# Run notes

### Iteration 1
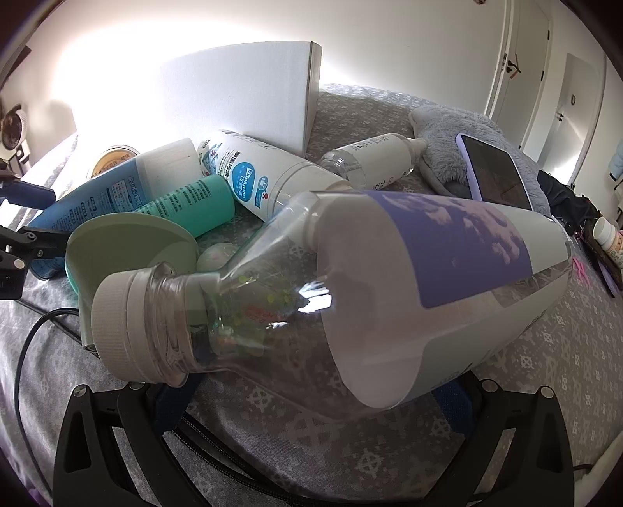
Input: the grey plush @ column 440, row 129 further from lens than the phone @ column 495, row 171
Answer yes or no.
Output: Yes.
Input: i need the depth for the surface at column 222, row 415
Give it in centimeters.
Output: 8
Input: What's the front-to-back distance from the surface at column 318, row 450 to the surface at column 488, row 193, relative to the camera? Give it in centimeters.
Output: 9

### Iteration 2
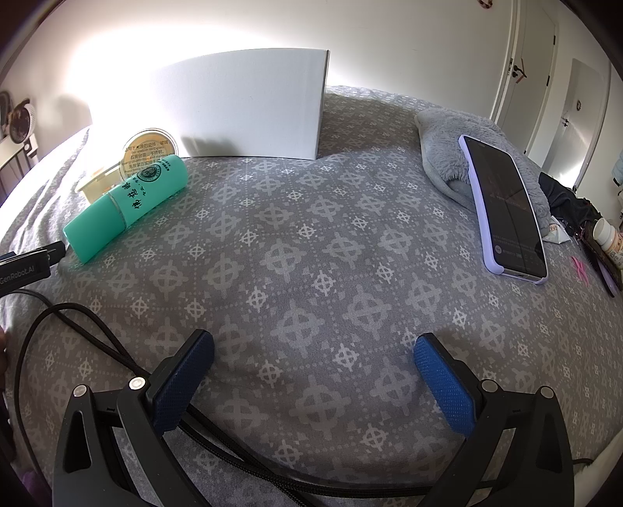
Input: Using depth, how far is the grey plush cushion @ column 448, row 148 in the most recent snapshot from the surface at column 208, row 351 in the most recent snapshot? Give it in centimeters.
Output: 27
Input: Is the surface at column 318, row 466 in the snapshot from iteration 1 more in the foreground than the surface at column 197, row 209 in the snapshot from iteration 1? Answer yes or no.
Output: Yes.
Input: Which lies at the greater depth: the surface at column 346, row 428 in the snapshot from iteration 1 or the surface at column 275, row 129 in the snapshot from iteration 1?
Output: surface at column 275, row 129 in the snapshot from iteration 1
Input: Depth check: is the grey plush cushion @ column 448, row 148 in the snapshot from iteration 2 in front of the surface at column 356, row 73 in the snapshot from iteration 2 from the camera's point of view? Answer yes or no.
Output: Yes.
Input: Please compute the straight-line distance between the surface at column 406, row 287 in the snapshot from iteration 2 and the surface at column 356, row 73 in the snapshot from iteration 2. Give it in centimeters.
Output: 129
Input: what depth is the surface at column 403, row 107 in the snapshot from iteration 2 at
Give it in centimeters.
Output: 43
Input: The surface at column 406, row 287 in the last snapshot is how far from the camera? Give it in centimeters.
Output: 13
